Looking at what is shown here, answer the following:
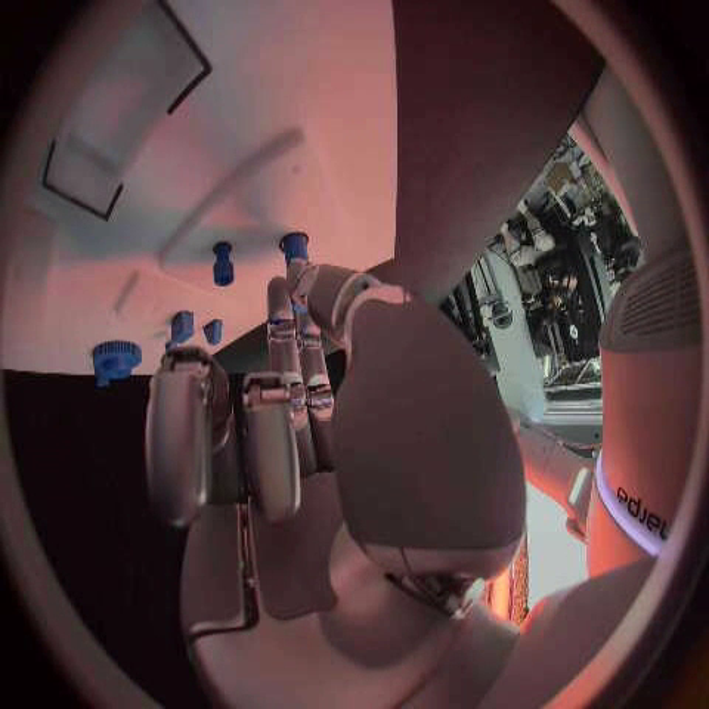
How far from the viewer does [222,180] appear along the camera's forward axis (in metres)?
0.07

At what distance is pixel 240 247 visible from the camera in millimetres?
115

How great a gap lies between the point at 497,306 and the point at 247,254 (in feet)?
5.31

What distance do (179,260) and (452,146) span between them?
0.20m

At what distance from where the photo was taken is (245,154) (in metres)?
0.07

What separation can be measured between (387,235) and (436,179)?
0.214 feet

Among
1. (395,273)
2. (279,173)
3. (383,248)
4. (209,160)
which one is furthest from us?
(395,273)

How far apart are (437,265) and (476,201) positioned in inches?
5.14

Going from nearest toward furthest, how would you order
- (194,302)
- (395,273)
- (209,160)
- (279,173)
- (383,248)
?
(209,160), (279,173), (194,302), (383,248), (395,273)

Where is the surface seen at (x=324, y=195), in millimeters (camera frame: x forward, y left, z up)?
(113, 17, 82)

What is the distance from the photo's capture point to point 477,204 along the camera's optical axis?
0.17 m

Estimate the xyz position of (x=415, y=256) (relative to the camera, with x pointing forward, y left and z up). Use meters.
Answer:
(0.246, -0.087, 0.104)

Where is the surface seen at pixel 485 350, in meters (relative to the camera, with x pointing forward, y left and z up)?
(0.563, -0.439, 0.008)

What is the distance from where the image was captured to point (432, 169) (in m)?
0.12

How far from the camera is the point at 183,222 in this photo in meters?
0.08

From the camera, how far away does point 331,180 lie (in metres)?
0.10

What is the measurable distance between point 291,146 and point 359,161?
43mm

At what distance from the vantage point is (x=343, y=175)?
0.341ft

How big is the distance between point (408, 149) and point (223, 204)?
114 millimetres

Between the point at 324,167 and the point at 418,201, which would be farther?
the point at 418,201

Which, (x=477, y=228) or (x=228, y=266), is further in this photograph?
(x=477, y=228)

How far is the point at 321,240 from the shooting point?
15.0 centimetres

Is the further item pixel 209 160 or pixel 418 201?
pixel 418 201
